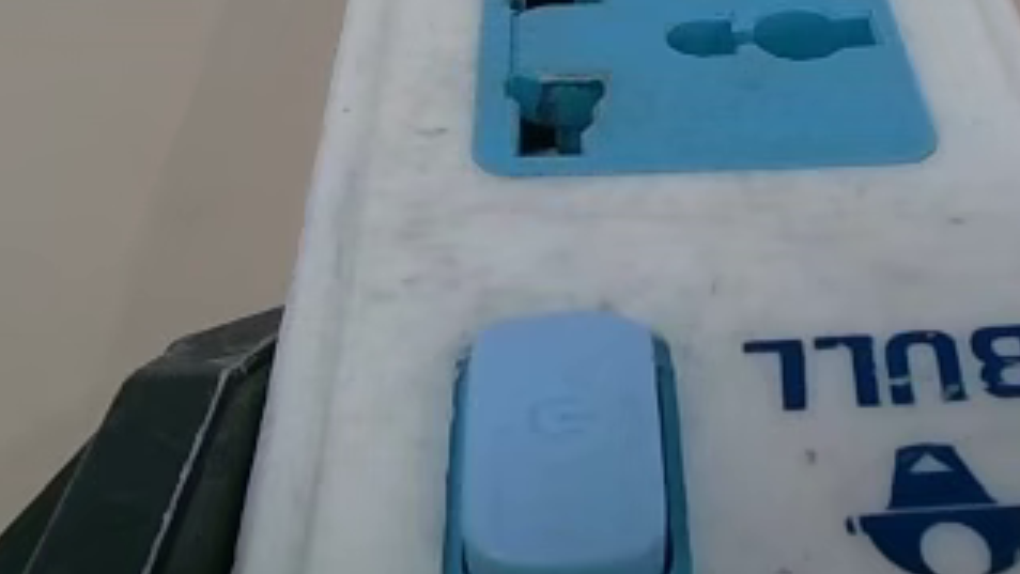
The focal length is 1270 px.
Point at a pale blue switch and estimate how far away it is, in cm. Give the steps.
Pixel: (559, 482)
Edge pixels: (453, 464), (665, 464)
Span in pixels = 665 - 453 = 212 px
Actual span ~ 1.1 cm
Distance = focal length * actual span / span in pixels = 1270 * 1.1 / 212 = 6.6 cm
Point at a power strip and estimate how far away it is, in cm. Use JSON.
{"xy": [716, 283], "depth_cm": 7.7}
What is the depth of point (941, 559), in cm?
6.5
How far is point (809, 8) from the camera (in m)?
0.099
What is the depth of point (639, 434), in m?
0.068
